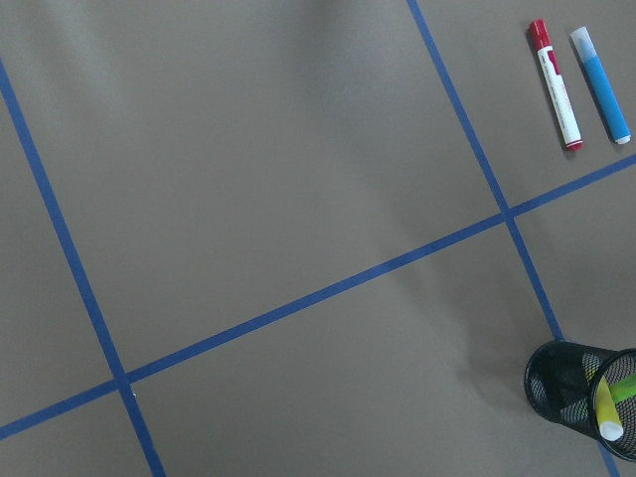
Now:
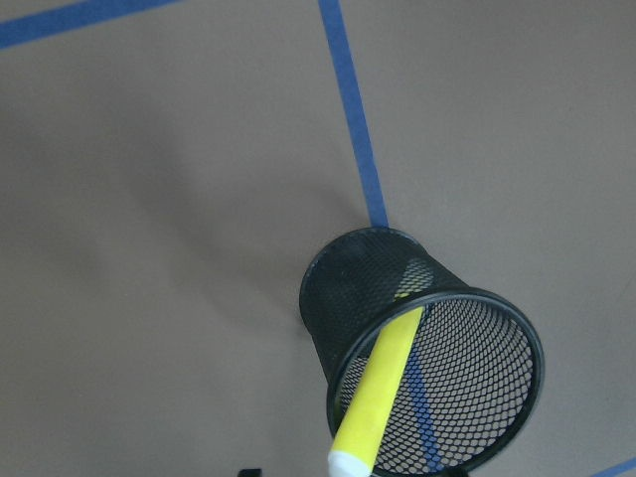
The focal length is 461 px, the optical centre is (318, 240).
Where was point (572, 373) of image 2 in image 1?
out of view
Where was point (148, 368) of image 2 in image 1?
[450, 440]
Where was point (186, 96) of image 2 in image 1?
[459, 286]
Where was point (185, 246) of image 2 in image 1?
[464, 363]
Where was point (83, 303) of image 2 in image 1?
[417, 400]
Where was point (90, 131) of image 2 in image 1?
[419, 307]
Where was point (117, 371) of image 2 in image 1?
[434, 443]
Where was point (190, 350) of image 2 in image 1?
[471, 426]
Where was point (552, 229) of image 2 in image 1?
out of view
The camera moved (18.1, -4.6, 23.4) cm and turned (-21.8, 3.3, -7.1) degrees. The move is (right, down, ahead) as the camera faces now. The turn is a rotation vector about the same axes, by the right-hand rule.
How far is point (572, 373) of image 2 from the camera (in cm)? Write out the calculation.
Match in image 1: out of view, so can't triangulate
Estimated depth ≈ 32.0 cm
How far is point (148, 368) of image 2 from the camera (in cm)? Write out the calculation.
Match in image 1: (450, 440)
Lens distortion: small
Without the rotation = (450, 440) rotated by (21.8, -3.3, 7.1) degrees = (399, 264)
Disparity in x = 399 − 148 = 251 px
Pixels from centre = 399 − 318 = 81 px
Depth = (focal length × move right − pixels from centre × move ahead) ÷ disparity = (461 × 18.1 − 81 × 23.4) ÷ 251 = (8344.1 − 1895.4) ÷ 251 = 6448.7 ÷ 251 = 25.7 cm
